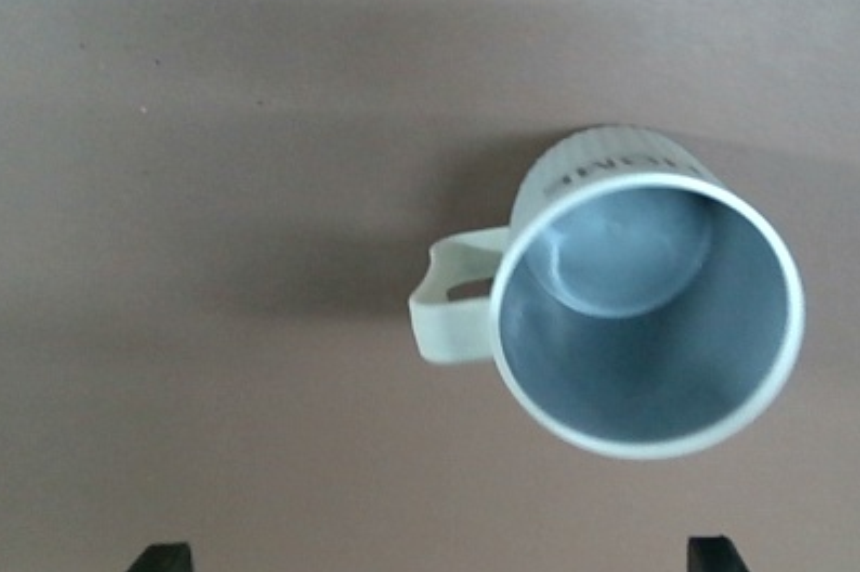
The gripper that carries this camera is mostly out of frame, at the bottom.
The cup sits 31.2 centimeters from the camera.
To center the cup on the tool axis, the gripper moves 6.3 centimeters to the right and 1.5 centimeters up.
